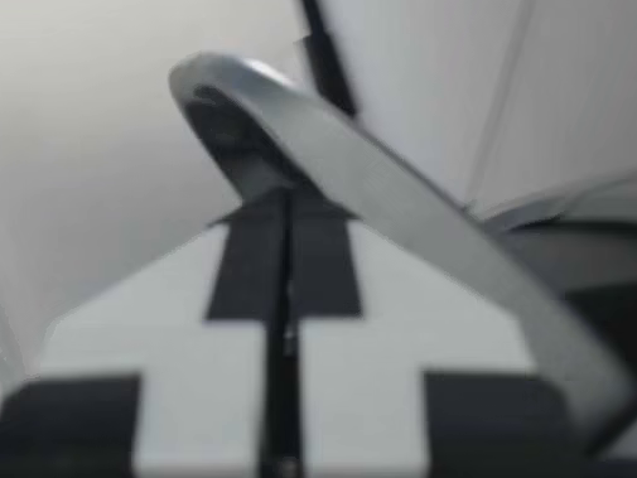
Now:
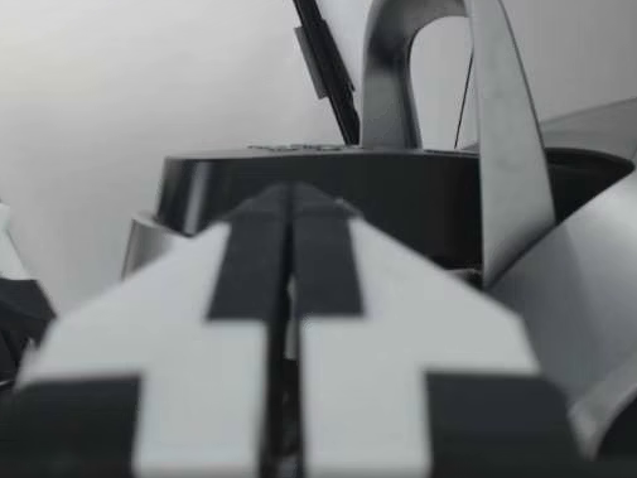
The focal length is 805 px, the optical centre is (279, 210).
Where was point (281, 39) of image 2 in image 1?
[283, 51]
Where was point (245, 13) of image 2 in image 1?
[245, 20]
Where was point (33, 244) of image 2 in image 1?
[0, 267]
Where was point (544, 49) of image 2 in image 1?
[593, 78]
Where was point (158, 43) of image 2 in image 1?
[147, 50]
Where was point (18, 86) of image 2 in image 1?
out of view
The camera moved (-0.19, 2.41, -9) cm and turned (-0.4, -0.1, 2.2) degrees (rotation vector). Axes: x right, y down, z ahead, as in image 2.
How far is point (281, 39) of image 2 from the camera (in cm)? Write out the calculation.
In image 1: (283, 51)
Lens distortion: small
Without the rotation = (283, 51) rotated by (0.4, 0.1, -2.2) degrees = (278, 45)
Shift in y = 45 - 39 = 6 px, too small to triangulate
Estimated depth: about 89.2 cm
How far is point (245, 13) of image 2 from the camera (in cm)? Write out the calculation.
In image 1: (245, 20)
Lens distortion: small
Without the rotation = (245, 20) rotated by (0.4, 0.1, -2.2) degrees = (239, 15)
Shift in x = 239 - 245 = -6 px, too small to triangulate
Estimated depth: about 88.2 cm
